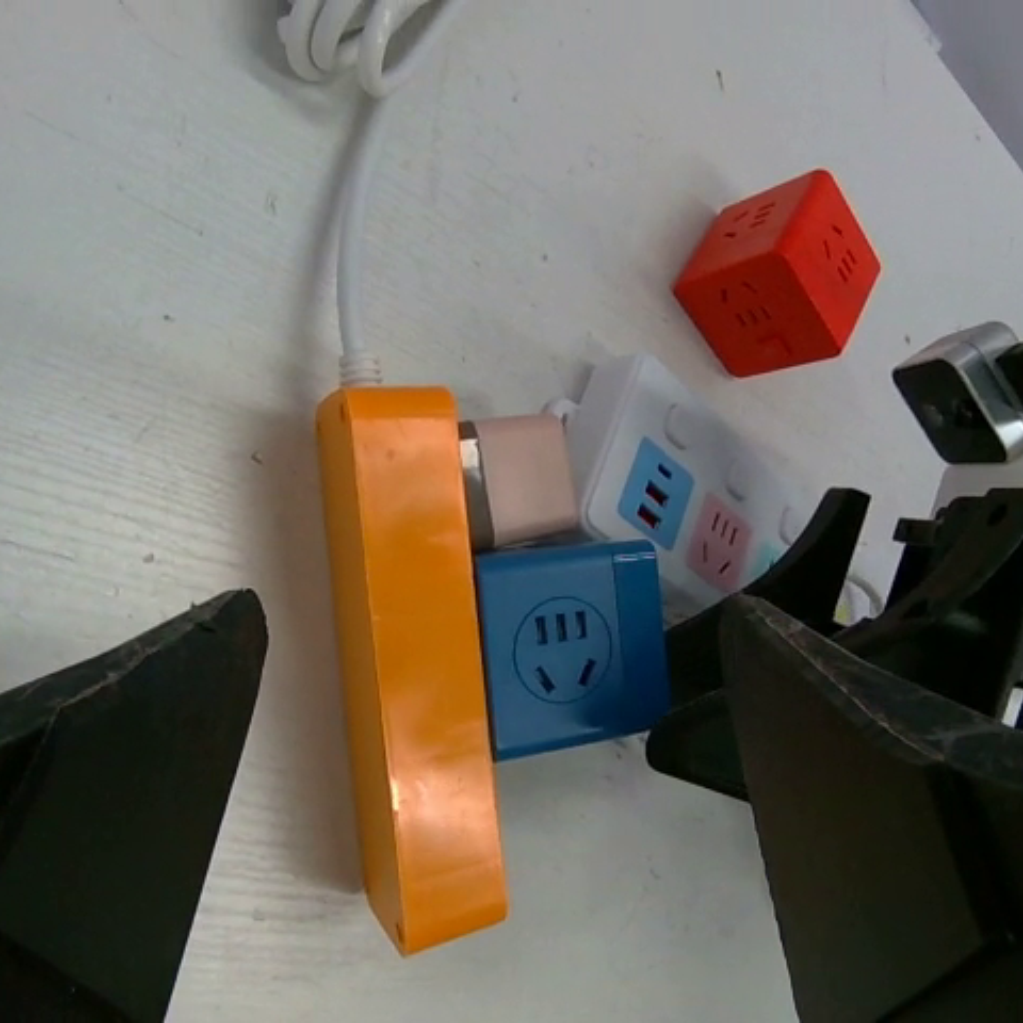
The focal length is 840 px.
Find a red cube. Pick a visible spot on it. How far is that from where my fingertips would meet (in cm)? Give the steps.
Where the fingertips would meet: pixel (488, 613), depth ≈ 14.9 cm
Red cube: pixel (774, 286), depth ≈ 35.0 cm
Forward = object depth − fingertip depth = 35.0 − 14.9 = 20.1 cm
Right of the fingertips ≈ 11.3 cm
Down from the fingertips ≈ -11.4 cm
Total distance = √(forward² + right² + down²) = √(20.1² + 11.3² + (-11.4)²) = 25.7 cm
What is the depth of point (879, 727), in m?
0.086
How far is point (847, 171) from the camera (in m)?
0.485
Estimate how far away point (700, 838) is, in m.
0.372
